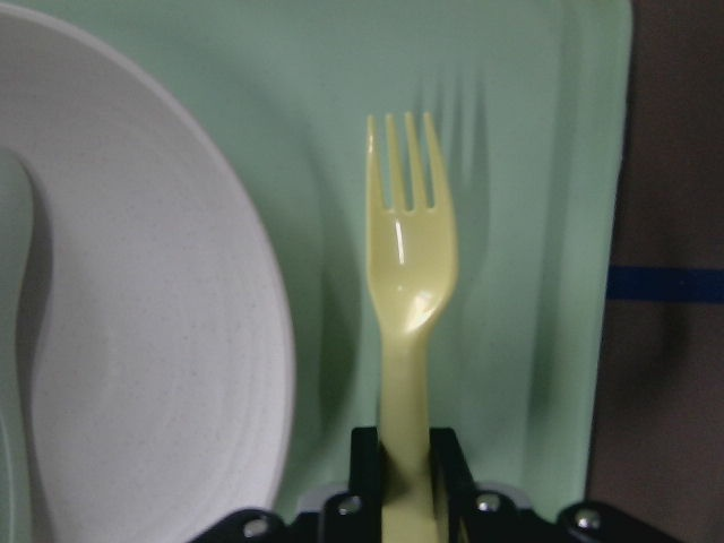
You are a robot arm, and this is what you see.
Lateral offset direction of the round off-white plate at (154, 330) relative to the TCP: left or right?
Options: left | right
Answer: left
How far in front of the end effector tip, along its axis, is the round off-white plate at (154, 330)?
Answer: 0.007 m
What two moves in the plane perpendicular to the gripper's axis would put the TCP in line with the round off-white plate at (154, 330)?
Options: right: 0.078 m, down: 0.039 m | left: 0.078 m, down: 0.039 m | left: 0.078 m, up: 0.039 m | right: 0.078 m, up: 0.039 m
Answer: left: 0.078 m, up: 0.039 m
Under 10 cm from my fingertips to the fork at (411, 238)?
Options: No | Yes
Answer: Yes
